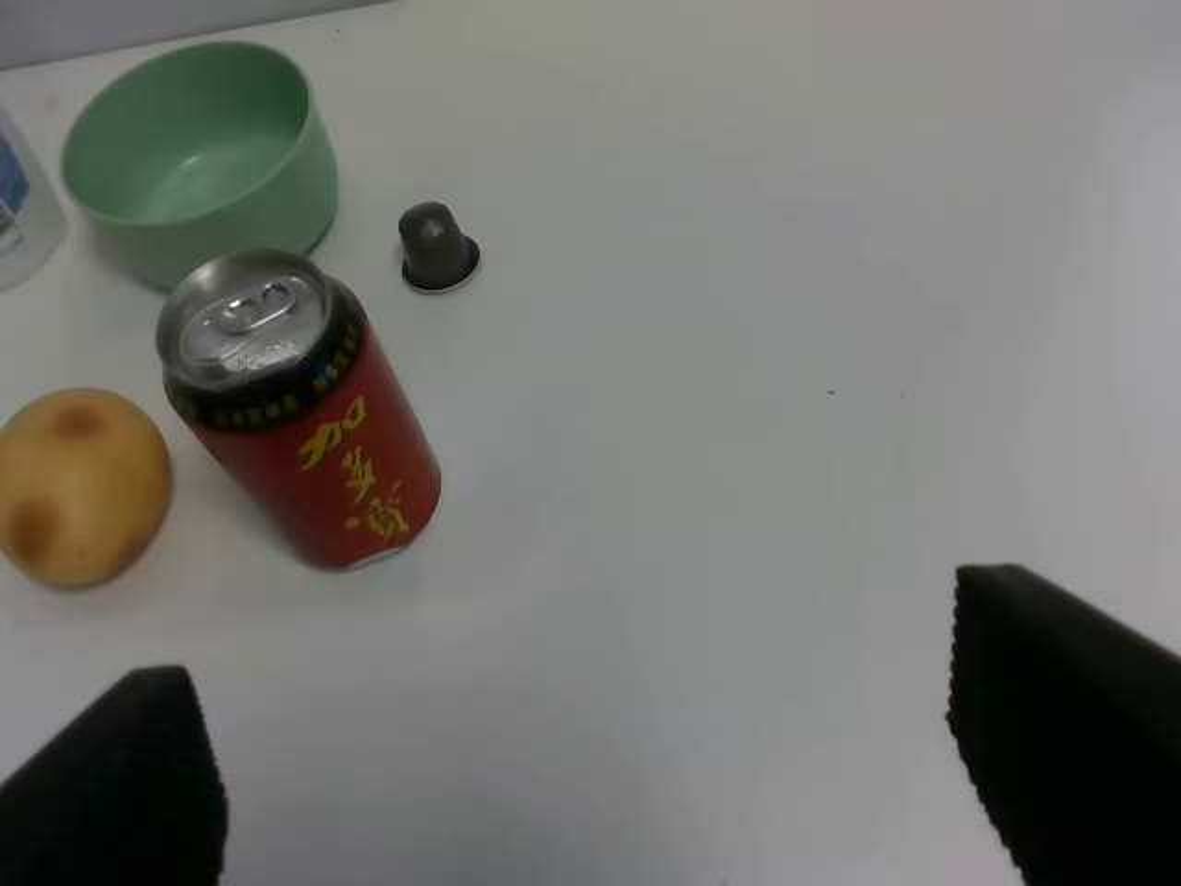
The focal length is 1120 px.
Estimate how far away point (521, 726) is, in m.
0.372
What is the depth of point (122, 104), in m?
0.530
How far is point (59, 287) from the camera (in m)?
0.532
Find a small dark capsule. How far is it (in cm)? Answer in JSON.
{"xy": [440, 246], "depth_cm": 48.9}
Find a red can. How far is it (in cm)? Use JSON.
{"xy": [310, 416], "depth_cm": 34.5}
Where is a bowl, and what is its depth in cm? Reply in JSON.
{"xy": [200, 165], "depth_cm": 56.1}
